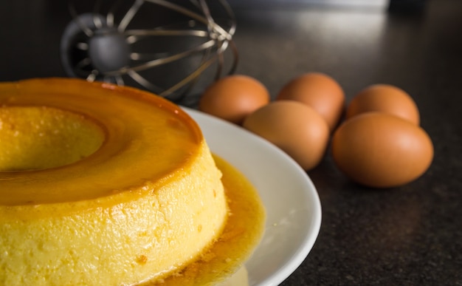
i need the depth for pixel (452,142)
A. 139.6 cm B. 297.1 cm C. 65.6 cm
C.
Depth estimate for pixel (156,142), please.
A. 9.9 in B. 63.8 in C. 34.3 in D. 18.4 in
D.
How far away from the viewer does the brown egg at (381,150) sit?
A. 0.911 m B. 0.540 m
B.
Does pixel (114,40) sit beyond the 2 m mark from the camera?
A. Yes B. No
B.
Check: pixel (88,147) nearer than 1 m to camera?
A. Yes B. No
A.
